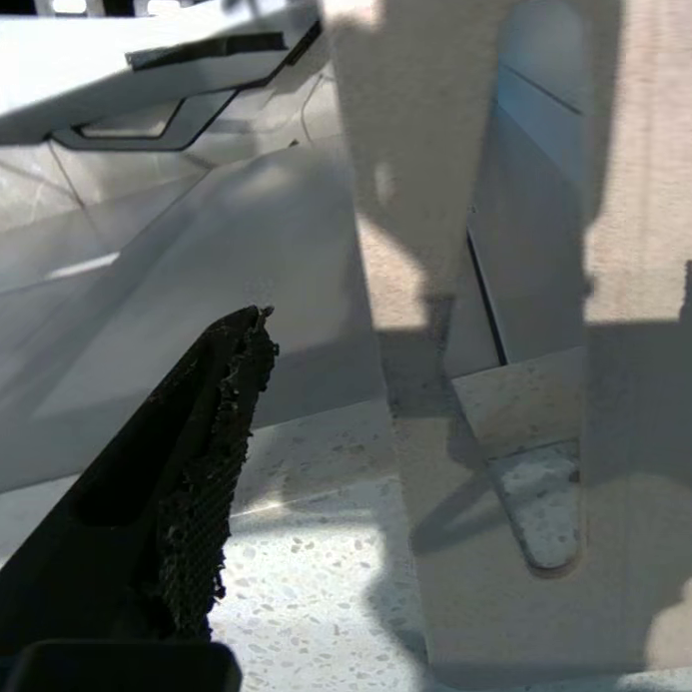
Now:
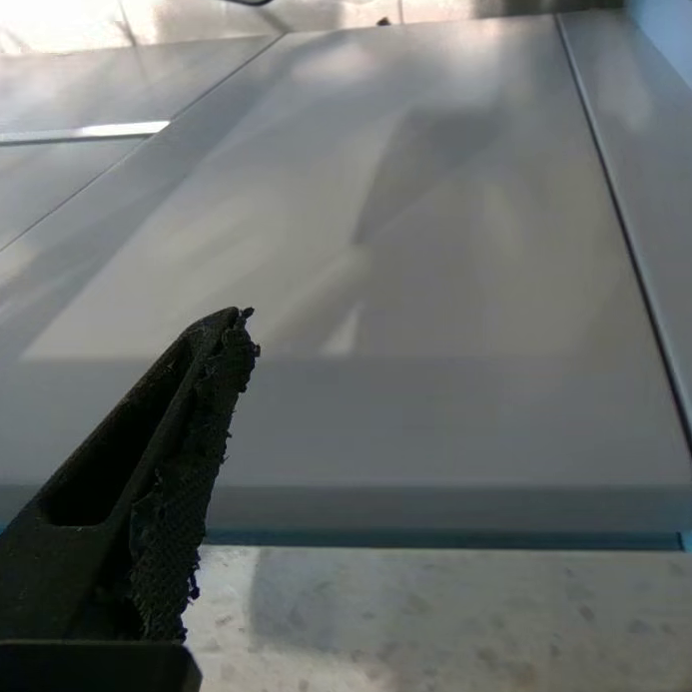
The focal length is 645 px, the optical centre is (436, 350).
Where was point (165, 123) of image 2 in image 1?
[116, 254]
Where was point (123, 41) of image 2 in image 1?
[73, 206]
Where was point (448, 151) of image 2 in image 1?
[345, 219]
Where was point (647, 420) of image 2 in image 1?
[480, 339]
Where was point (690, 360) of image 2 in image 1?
[511, 299]
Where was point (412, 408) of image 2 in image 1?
[320, 373]
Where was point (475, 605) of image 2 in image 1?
[343, 426]
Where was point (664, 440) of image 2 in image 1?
[490, 346]
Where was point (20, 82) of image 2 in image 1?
out of view
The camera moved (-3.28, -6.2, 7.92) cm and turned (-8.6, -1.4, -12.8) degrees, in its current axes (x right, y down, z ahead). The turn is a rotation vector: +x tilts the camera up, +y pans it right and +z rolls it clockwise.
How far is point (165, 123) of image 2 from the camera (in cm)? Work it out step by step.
Same point in image 1: (116, 254)
Lens distortion: small
With the camera's turn undone = (116, 254) rotated by (8.6, 1.4, 12.8) degrees = (163, 84)
Shift in y = 84 - 123 = -39 px
Pixels from centre = 84 - 350 = -266 px
Depth = (focal length * move down - pixels from centre * move ahead) / shift = (645 * (-6.2) - (-266) * 7.92) / (-39) = (-3999 - (-2106.72)) / (-39) = -1892.28 / (-39) = 48.5 cm
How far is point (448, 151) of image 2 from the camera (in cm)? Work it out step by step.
Same point in image 1: (345, 219)
Lens distortion: small
With the camera's turn undone = (345, 219) rotated by (8.6, 1.4, 12.8) degrees = (401, 99)
Shift in y = 99 - 151 = -52 px
Pixels from centre = 99 - 350 = -251 px
Depth = (focal length * move down - pixels from centre * move ahead) / shift = (645 * (-6.2) - (-251) * 7.92) / (-52) = (-3999 - (-1987.92)) / (-52) = -2011.08 / (-52) = 38.7 cm
